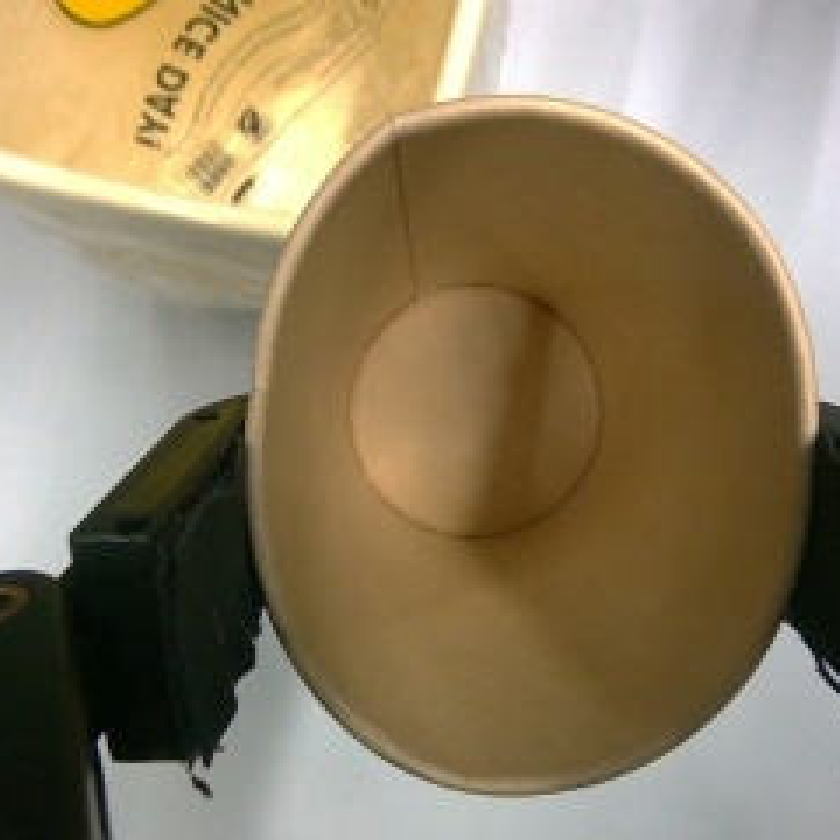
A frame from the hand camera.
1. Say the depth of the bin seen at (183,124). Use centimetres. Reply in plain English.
The z-distance from the camera to the bin seen at (183,124) is 31.4 cm.
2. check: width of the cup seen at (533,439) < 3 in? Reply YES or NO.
YES
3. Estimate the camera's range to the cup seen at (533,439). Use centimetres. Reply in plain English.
Looking through the camera, the cup seen at (533,439) is about 16.1 cm away.
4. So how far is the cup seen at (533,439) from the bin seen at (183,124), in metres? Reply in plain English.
Between the cup seen at (533,439) and the bin seen at (183,124), the distance is 0.237 m.
